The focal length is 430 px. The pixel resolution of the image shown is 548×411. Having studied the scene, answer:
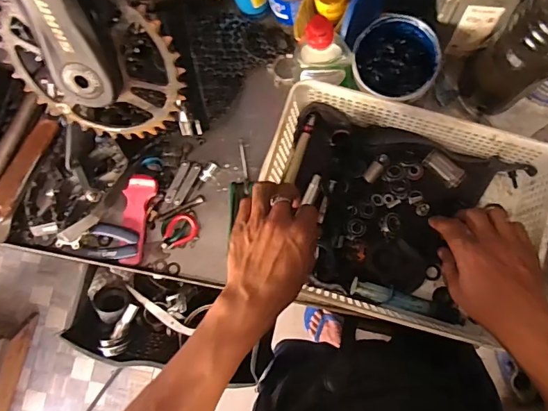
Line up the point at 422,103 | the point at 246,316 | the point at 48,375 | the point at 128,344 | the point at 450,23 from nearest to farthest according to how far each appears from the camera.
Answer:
the point at 246,316 < the point at 450,23 < the point at 422,103 < the point at 128,344 < the point at 48,375

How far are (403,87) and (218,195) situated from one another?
28.8cm

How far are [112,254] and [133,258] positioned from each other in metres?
0.026

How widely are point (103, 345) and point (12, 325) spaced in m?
1.028

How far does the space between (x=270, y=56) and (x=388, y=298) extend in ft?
1.191

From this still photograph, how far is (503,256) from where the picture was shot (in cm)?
40.3

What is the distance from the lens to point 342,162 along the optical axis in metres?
0.566

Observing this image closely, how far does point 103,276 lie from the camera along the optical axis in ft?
2.196

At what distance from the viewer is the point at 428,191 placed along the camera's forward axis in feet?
1.795

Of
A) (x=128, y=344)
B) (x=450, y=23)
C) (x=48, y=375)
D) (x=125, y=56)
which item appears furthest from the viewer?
(x=48, y=375)

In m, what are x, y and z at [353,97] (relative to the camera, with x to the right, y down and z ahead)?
(0.100, -0.132, 0.525)

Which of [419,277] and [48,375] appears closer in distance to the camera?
[419,277]

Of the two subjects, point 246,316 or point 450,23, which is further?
point 450,23

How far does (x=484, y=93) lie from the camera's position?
51.6 cm

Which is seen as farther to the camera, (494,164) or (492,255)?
(494,164)

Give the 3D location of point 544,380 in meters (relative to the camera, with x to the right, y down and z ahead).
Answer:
(0.250, 0.162, 0.367)

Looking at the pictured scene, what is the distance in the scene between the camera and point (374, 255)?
54.1 cm

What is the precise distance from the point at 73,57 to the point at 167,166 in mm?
282

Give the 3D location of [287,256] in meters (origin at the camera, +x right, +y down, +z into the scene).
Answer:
(0.014, 0.050, 0.413)

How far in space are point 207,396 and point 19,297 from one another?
1.368 meters

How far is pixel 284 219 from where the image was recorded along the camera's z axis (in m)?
0.424

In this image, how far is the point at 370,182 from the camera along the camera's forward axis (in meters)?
0.561

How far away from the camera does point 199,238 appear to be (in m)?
0.595
